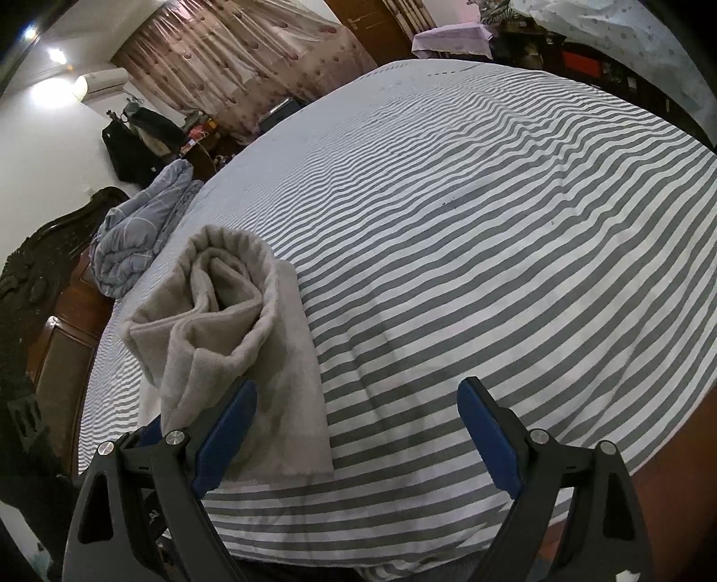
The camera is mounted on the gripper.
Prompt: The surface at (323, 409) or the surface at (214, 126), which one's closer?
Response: the surface at (323, 409)

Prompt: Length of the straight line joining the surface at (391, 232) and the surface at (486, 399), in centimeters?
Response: roughly 19.8 cm

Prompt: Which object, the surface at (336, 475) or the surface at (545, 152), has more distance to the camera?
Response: the surface at (545, 152)

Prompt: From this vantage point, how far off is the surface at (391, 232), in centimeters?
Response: roughly 25.6 cm

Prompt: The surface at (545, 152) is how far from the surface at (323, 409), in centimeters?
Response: roughly 32.8 cm

